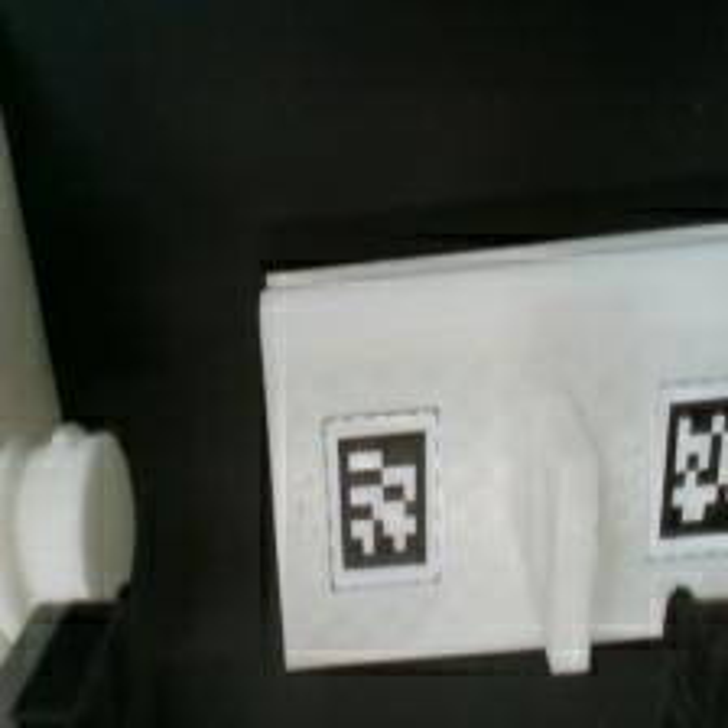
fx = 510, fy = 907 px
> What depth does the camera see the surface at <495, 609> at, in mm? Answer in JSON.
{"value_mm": 124}
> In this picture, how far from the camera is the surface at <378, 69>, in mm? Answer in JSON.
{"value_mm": 111}
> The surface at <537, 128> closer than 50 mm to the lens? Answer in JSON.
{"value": false}
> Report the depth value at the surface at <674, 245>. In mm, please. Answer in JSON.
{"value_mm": 110}
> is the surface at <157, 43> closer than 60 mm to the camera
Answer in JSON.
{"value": false}
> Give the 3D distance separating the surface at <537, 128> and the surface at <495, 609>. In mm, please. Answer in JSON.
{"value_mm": 64}
